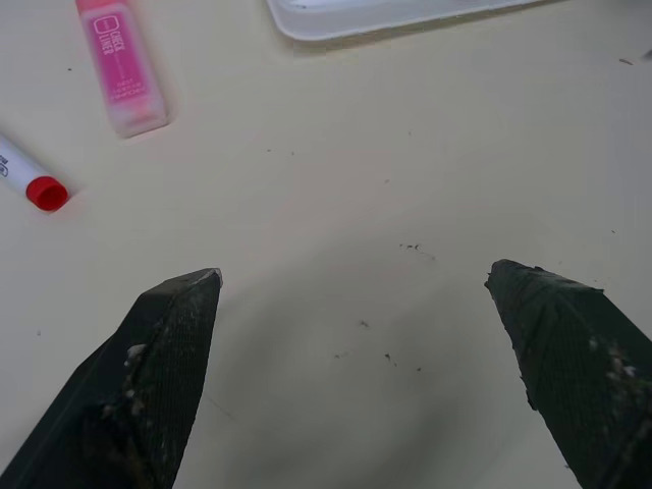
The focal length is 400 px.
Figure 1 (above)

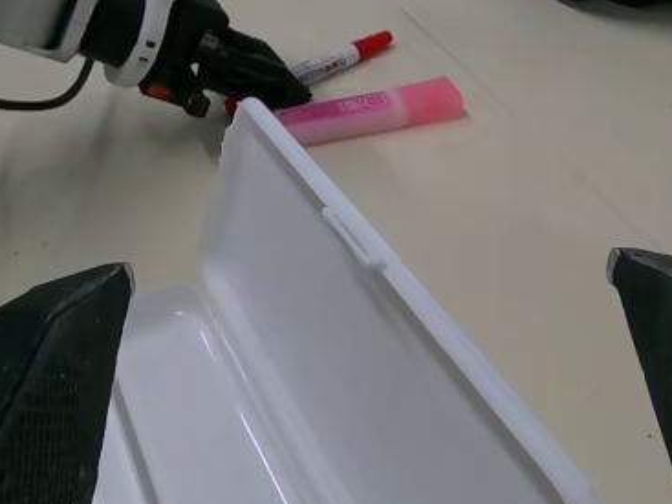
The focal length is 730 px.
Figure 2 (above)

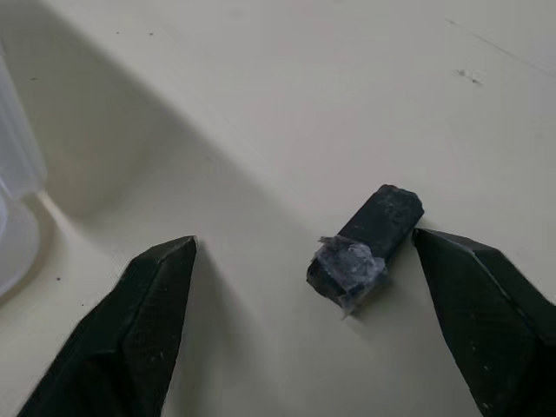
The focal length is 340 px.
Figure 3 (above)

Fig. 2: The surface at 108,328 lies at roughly 9.2 centimetres from the camera.
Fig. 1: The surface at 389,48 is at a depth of 21.2 centimetres.
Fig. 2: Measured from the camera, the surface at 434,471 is 18.8 centimetres away.
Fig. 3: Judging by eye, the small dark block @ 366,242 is 9.2 centimetres from the camera.
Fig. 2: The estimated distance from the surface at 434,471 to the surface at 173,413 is 11.9 centimetres.
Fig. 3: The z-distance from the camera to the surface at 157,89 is 13.8 centimetres.
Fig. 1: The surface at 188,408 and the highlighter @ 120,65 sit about 17.9 centimetres from each other.
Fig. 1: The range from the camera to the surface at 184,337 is 7.8 centimetres.
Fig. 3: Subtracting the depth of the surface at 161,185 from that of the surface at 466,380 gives -4.3 centimetres.
